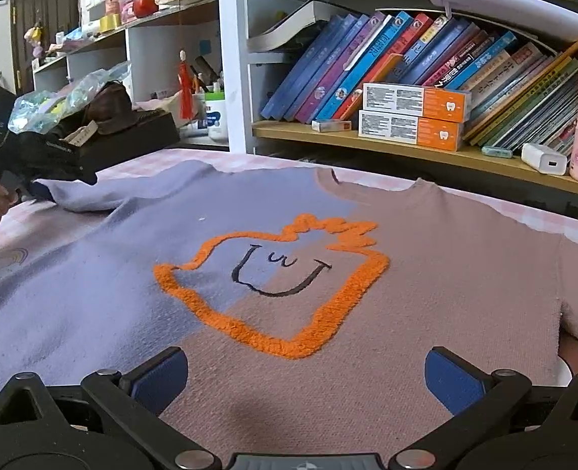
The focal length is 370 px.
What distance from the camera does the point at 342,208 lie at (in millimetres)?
368

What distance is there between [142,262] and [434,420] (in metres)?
0.226

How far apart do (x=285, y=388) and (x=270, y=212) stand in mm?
213

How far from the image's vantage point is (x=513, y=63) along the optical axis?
405mm

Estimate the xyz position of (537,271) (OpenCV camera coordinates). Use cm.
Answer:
(19.3, 2.6, 24.6)

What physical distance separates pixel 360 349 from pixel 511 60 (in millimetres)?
451

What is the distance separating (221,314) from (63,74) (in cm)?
134.2

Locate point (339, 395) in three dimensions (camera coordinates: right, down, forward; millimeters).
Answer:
(23, 74, 163)

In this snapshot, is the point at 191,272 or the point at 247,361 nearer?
the point at 247,361

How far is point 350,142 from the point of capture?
532 mm

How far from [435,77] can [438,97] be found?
0.212 feet

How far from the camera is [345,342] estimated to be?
19.6 centimetres

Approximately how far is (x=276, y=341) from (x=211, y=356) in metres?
0.037

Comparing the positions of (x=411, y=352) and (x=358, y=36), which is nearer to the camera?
(x=411, y=352)

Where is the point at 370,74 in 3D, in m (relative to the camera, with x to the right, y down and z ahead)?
(0.123, -0.249, 0.537)

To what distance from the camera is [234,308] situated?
227 mm

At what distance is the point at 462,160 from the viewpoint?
441 mm

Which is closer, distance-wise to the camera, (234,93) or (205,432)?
(205,432)

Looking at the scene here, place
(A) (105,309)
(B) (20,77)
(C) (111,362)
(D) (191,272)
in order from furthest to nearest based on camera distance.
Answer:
(B) (20,77) → (D) (191,272) → (A) (105,309) → (C) (111,362)

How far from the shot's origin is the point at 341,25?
536mm

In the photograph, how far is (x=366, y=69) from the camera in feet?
1.760

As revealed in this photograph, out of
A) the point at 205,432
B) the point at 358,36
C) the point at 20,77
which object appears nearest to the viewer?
the point at 205,432

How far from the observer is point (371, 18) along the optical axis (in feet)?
1.651
